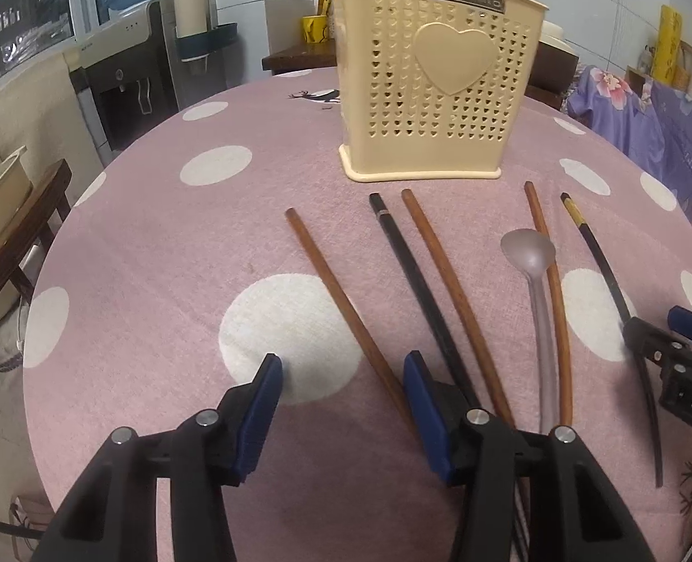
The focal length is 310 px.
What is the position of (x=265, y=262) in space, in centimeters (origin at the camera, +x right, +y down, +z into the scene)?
(-4.5, -1.0, 16.8)

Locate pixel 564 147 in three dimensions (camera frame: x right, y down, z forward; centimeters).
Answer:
(28.0, -17.0, 29.0)

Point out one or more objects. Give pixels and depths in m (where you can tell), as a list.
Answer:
- translucent spoon [530,256]: 0.166 m
- pink dotted table [153,256]: 0.174 m
- cream perforated holder [442,96]: 0.169 m
- black chopstick [417,276]: 0.157 m
- wooden chair [18,226]

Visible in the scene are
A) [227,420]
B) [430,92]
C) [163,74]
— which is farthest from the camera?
[163,74]

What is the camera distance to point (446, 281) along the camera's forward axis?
6.12 inches

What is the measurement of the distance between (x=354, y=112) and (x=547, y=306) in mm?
167

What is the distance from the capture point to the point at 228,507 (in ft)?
0.292

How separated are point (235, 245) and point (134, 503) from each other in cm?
15.6

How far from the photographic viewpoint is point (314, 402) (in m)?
0.119

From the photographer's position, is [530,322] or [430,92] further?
[430,92]

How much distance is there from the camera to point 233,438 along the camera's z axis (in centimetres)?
6.6

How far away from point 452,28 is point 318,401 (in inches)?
8.43

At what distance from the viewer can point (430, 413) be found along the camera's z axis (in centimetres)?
8.1

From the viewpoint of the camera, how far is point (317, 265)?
0.542ft

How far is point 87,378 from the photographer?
11.8 cm

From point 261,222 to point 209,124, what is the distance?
229mm

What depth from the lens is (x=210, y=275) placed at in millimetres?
163

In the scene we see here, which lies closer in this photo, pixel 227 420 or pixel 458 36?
pixel 227 420
